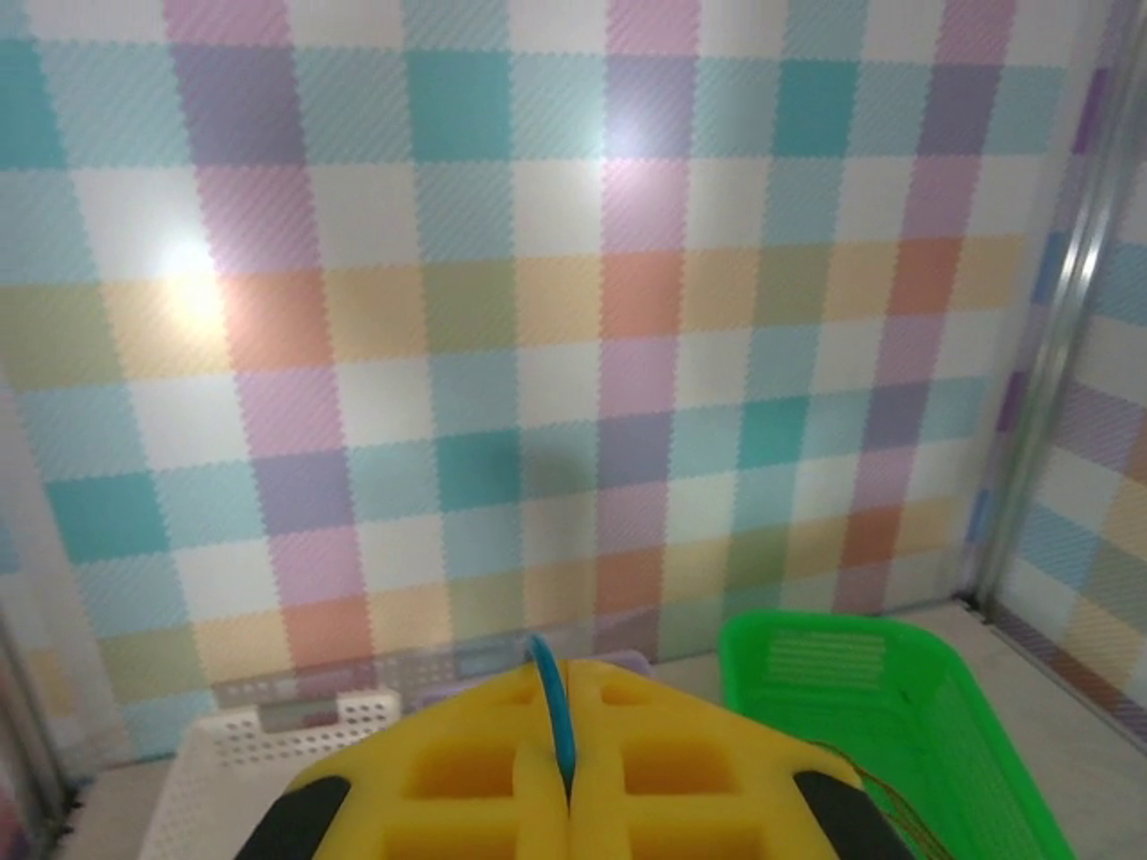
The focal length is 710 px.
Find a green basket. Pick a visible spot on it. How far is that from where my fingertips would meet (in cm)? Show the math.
Where the fingertips would meet: at (569, 698), depth ≈ 9.3 cm
Green basket: at (873, 688), depth ≈ 83.0 cm
Ahead = object depth - fingertip depth = 83.0 - 9.3 = 73.7 cm
Right of the fingertips ≈ 36.8 cm
Down from the fingertips ≈ 27.0 cm
Straight-line distance = √(ahead² + right² + down²) = √(73.7² + 36.8² + 27.0²) = 86.7 cm
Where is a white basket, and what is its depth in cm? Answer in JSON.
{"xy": [233, 765], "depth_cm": 72.6}
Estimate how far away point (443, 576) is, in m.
0.780
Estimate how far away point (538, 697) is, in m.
0.082
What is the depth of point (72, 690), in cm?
70.9
